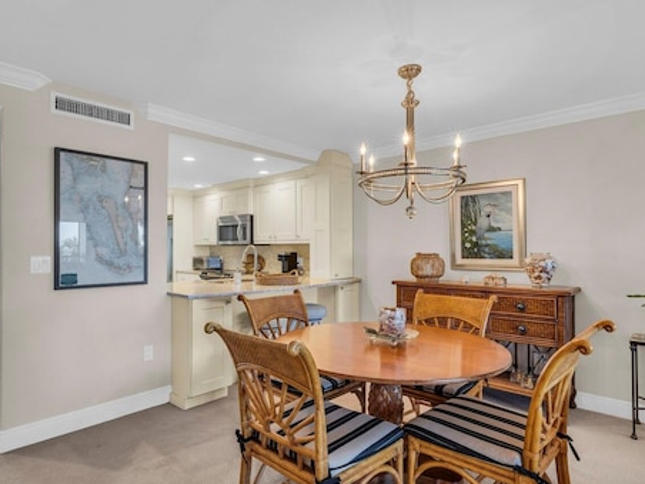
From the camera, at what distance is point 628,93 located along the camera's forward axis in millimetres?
3086

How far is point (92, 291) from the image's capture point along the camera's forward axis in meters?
2.87

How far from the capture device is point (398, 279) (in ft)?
14.5

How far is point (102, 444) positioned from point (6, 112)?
2220 mm

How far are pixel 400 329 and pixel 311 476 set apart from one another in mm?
923

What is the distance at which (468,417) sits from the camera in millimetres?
1798

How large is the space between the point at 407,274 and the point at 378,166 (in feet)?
4.23

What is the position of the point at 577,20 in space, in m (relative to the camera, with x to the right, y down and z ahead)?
(1.25, -1.09, 2.10)

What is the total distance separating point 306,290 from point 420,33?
278cm

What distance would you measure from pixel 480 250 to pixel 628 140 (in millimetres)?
1361

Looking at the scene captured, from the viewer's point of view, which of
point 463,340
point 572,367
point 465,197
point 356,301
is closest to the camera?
point 572,367

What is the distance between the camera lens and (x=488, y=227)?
3824 millimetres

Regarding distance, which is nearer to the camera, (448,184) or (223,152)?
(448,184)

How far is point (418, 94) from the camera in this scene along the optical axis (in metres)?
3.04

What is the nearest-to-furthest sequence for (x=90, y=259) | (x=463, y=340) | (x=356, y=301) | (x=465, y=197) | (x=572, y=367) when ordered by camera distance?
(x=572, y=367) → (x=463, y=340) → (x=90, y=259) → (x=465, y=197) → (x=356, y=301)

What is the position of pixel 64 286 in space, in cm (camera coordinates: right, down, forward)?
(-178, 31, 272)

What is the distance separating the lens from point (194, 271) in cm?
673

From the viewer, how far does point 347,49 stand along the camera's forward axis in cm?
232

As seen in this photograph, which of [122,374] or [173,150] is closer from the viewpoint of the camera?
[122,374]

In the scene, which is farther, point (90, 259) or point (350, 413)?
point (90, 259)

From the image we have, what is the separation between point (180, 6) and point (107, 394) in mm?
2645

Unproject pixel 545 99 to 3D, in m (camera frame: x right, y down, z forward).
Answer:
(1.66, -1.07, 3.16)

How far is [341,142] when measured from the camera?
14.3ft
